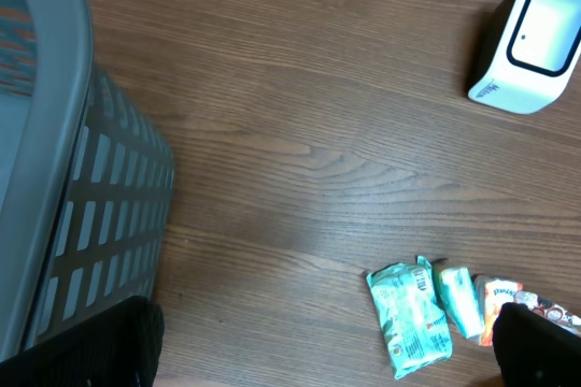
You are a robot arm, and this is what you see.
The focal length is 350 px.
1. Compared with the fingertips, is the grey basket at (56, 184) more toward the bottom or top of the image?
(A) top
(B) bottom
A
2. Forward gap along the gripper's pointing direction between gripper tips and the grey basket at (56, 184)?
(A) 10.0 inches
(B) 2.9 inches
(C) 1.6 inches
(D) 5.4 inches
C
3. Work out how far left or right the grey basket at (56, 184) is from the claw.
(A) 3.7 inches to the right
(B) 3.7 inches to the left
B
